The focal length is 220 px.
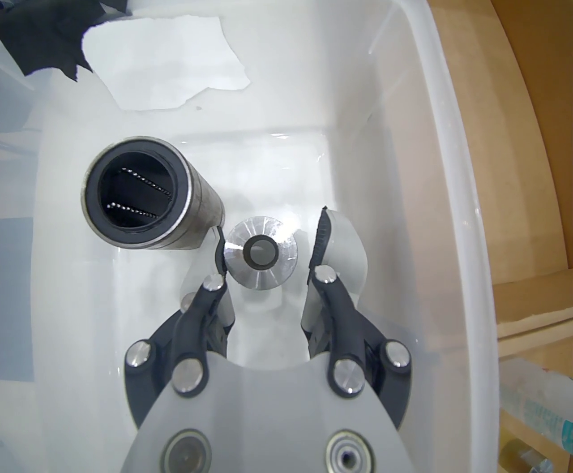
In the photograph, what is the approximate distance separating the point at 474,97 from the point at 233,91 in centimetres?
21.2

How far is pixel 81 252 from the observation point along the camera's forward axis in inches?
5.81

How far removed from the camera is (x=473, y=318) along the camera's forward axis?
0.210 ft

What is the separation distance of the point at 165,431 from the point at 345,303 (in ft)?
0.208

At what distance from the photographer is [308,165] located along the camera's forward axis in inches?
6.58

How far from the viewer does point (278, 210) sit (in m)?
0.163

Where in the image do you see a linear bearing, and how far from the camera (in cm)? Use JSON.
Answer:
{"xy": [147, 192], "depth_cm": 11.4}

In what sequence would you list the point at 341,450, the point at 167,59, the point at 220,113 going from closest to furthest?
the point at 341,450 < the point at 167,59 < the point at 220,113

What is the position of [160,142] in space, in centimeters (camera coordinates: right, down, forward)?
(-5.4, -3.7, 9.5)

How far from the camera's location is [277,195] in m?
0.164

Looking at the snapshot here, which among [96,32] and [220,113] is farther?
[220,113]

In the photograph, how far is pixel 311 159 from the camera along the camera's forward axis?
16.8 centimetres

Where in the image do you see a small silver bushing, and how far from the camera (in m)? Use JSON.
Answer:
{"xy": [261, 256], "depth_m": 0.107}

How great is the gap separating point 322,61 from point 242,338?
0.180 m

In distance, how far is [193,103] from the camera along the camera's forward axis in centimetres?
13.2

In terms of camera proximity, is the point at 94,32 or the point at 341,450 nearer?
the point at 341,450

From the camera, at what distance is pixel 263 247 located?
108mm

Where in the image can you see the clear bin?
(448,178)

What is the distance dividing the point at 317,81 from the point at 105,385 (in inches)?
9.75

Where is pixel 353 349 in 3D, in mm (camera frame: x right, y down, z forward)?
(22, 38, 64)
